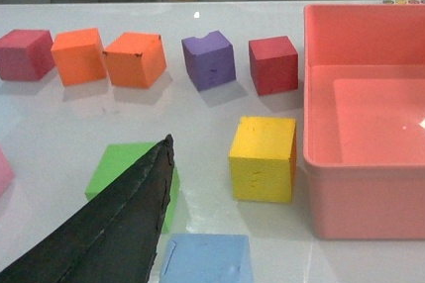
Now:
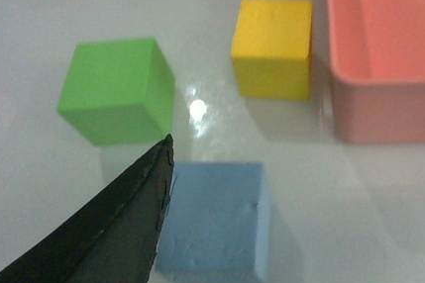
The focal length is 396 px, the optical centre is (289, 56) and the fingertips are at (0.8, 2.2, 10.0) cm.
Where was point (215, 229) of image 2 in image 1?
out of view
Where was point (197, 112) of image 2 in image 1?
[195, 211]
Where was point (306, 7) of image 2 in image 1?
[291, 124]
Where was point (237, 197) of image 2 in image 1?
[224, 261]
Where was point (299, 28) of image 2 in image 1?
[285, 138]
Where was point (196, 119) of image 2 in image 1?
[194, 216]
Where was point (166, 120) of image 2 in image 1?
[169, 214]
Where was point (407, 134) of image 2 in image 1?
[373, 226]
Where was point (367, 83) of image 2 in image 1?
[333, 166]
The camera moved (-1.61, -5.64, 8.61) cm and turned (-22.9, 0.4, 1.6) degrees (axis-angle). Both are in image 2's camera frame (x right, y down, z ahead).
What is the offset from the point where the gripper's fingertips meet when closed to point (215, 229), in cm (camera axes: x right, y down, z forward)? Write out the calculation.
Same point in image 1: out of view, so can't triangulate
Estimated depth ≈ 22.4 cm
Right of the camera = (x - centre x) × depth / focal length = (215 - 289) × 22.4 / 396 = -4.2 cm
Down from the camera = (y - centre y) × depth / focal length = (229 - 56) × 22.4 / 396 = 9.8 cm
From the fingertips = (right, down, depth) - fingertips = (-4.2, 9.8, 22.4) - (0.8, 2.2, 10.0) = (-5.0, 7.6, 12.4) cm
Would closing now pinch that exact spot? no
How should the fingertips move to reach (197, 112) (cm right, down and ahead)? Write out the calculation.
Same point in image 1: (195, 211)
Lens distortion: small
Corrected for the turn = (195, 211) rotated by (22.9, -0.4, -1.6) degrees = (201, 48)
Parallax in y = 48 - 112 = -64 px
Pixels from centre = 48 - 56 = -8 px
Depth = (focal length × move down - pixels from centre × move ahead) / parallax = (396 × (-5.64) - (-8) × 8.61) / (-64) = (-2233.44 - (-68.88)) / (-64) = -2164.56 / (-64) = 33.8 cm
Right of the camera = (x - centre x) × depth / focal length = (197 - 289) × 33.8 / 396 = -7.9 cm
Down from the camera = (y - centre y) × depth / focal length = (112 - 56) × 33.8 / 396 = 4.8 cm
From the fingertips = (right, down, depth) - fingertips = (-7.9, 4.8, 33.8) - (0.8, 2.2, 10.0) = (-8.7, 2.6, 23.8) cm
Would closing now pinch that exact spot? no
